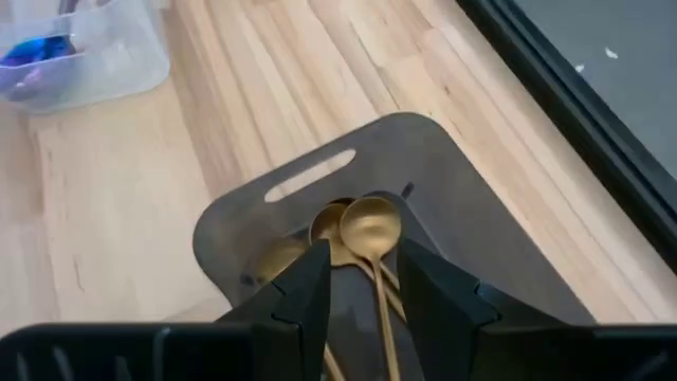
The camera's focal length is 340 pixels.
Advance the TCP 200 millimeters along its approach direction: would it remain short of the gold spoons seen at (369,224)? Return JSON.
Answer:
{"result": false}
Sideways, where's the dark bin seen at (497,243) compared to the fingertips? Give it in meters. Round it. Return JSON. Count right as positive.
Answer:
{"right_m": 0.11}
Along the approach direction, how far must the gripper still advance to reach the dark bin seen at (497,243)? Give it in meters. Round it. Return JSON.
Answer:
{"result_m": 0.13}
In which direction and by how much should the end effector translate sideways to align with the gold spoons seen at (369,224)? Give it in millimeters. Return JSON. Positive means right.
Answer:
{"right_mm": 12}
